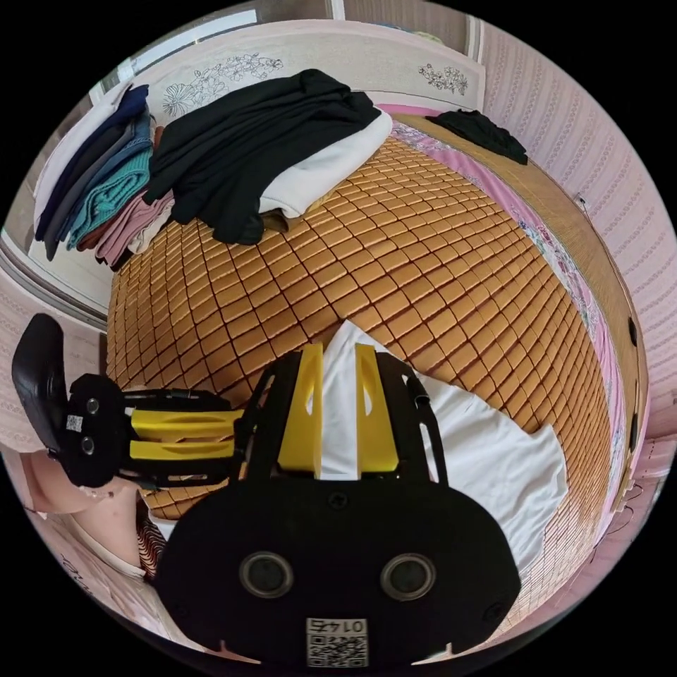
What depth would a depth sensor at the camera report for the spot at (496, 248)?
Around 24.5 cm.
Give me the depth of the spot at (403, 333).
Depth: 20.7 cm.
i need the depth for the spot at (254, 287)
It's about 22.7 cm away.
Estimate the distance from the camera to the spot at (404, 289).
I'd estimate 22.1 cm.
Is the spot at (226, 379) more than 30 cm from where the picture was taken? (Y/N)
N
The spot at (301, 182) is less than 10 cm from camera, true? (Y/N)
N
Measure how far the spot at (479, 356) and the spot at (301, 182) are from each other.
About 29.2 cm.
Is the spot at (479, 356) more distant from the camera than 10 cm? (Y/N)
Y
